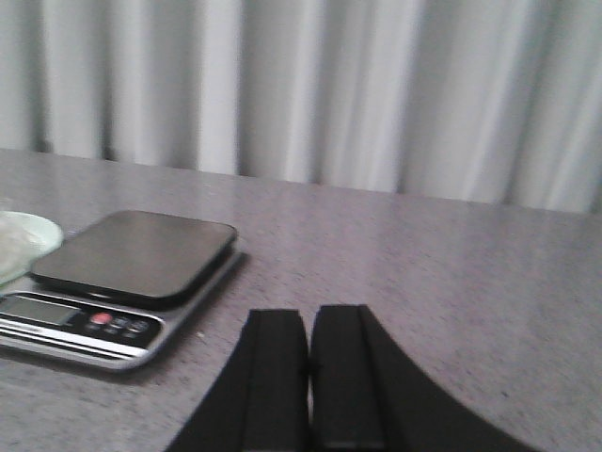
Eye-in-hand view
In this photo, of pixel (340, 330) and pixel (547, 114), the more distant one is pixel (547, 114).
Pixel (539, 129) and pixel (340, 330) sit about 26.8in from each other.
As the crow flies, pixel (595, 172) to pixel (326, 81) is 16.1in.
Pixel (348, 261) has a depth from the camera of 19.7in.
The camera's distance to pixel (326, 81) comes out to 27.2in.
The distance of pixel (348, 261) from pixel (547, 114) is about 15.4in.
